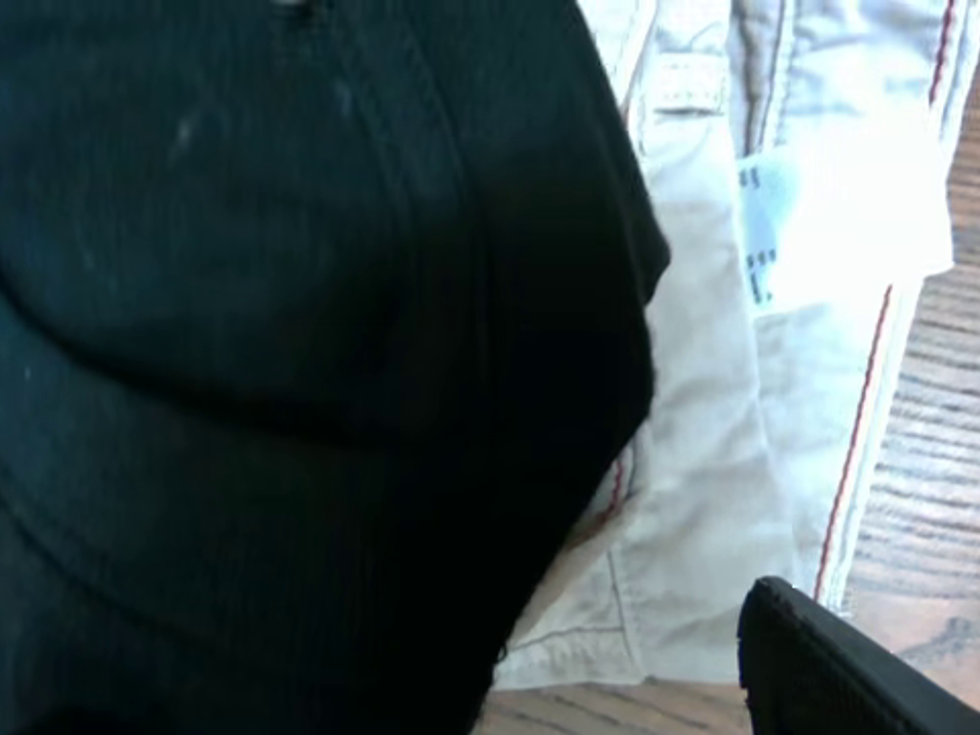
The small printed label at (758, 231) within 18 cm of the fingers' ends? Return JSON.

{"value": true}

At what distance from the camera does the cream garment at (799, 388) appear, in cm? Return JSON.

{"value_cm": 15.1}

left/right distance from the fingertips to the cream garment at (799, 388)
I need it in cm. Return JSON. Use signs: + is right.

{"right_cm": 6.2}

